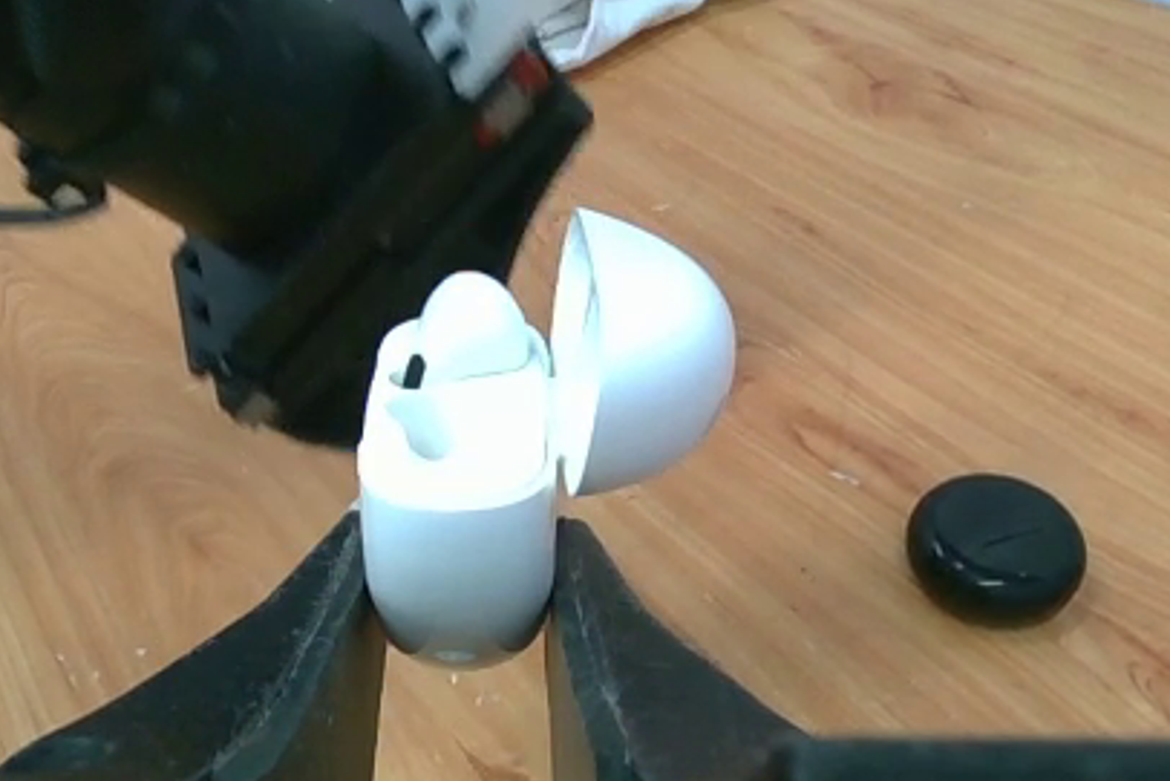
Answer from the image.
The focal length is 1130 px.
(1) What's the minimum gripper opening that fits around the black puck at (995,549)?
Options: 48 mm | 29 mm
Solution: 48 mm
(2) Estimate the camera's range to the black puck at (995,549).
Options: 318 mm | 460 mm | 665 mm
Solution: 318 mm
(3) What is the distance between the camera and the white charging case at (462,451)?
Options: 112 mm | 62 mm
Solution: 112 mm
